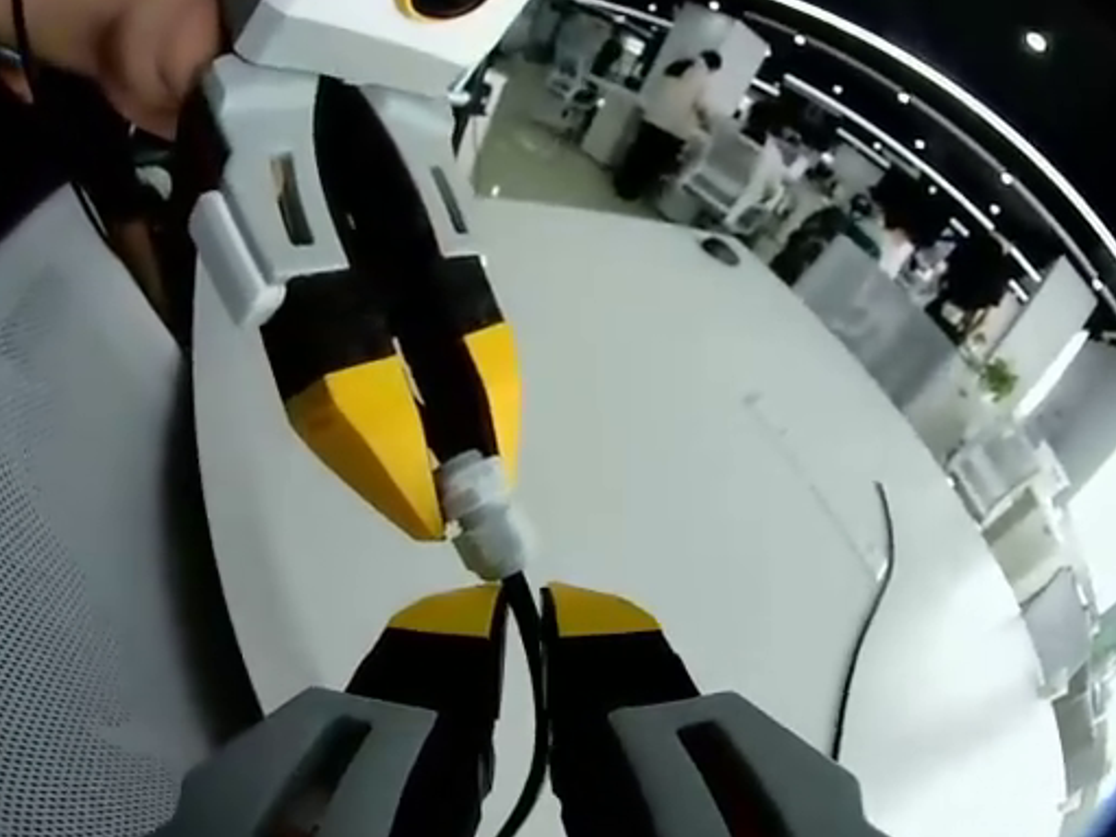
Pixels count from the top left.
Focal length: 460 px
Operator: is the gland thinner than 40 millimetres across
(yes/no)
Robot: Yes.
